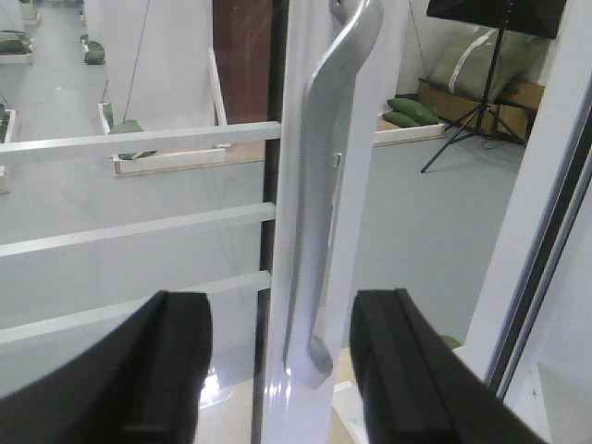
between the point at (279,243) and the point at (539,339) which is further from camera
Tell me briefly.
the point at (539,339)
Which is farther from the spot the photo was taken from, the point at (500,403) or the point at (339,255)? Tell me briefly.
Looks like the point at (339,255).
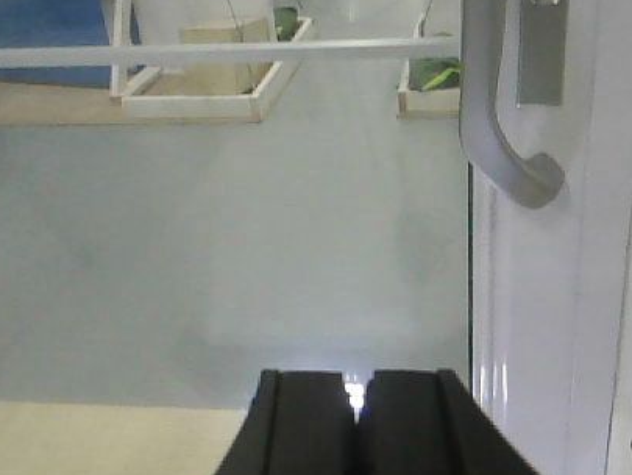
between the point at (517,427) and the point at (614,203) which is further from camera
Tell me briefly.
the point at (517,427)
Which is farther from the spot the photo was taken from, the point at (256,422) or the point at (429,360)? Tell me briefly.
Looks like the point at (429,360).
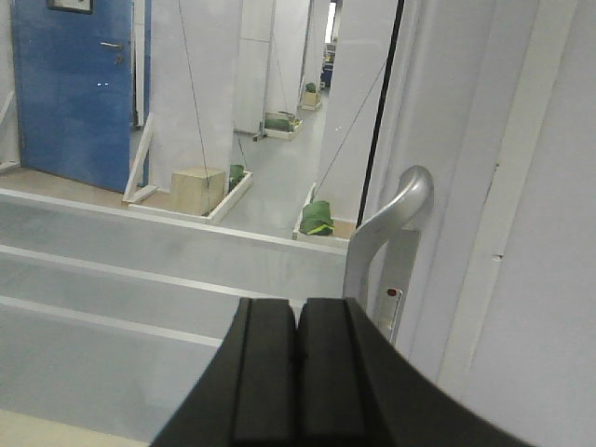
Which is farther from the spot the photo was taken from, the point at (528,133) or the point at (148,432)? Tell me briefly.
Looks like the point at (148,432).
